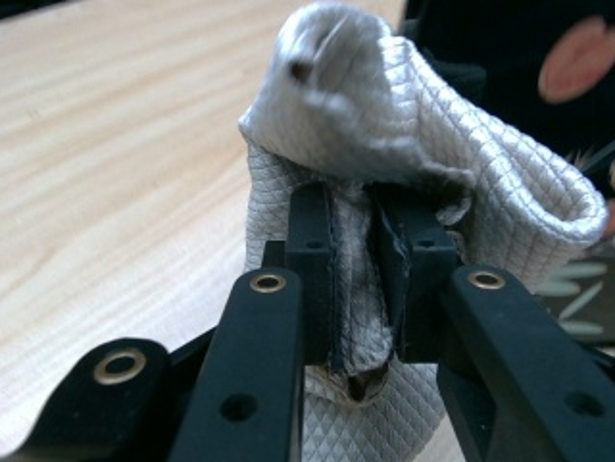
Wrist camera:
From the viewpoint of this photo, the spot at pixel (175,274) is 18.8 centimeters away.
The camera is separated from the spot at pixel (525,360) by 5.3 centimeters.
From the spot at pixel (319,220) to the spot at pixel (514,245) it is 4.3 centimeters.
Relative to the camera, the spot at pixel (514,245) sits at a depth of 9.0 centimeters.
